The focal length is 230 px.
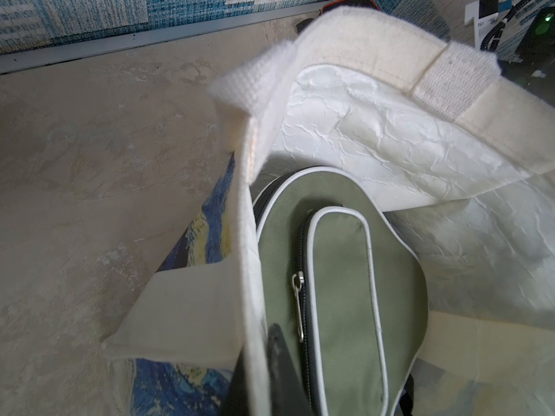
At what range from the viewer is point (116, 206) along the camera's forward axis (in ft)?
0.850

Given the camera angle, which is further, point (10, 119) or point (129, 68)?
point (129, 68)

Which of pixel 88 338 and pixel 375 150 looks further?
pixel 88 338

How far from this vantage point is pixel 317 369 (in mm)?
164

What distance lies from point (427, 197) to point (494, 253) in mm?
70

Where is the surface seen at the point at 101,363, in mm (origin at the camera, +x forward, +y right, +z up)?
(227, -176, -146)

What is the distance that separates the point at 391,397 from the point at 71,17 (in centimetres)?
53.2

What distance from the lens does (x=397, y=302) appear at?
0.242 metres

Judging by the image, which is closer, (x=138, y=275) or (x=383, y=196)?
(x=383, y=196)

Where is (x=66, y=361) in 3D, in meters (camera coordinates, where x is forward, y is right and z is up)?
(0.217, -0.203, -0.138)

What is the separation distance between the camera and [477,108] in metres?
0.145

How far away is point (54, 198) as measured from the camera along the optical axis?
0.774 ft

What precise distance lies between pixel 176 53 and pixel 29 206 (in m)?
0.258

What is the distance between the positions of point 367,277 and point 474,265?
0.108 m

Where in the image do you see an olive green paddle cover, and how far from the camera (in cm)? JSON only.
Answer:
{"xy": [339, 288], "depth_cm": 19.2}

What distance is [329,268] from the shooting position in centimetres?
18.7

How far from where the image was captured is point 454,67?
134mm

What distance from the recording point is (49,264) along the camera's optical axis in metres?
0.224
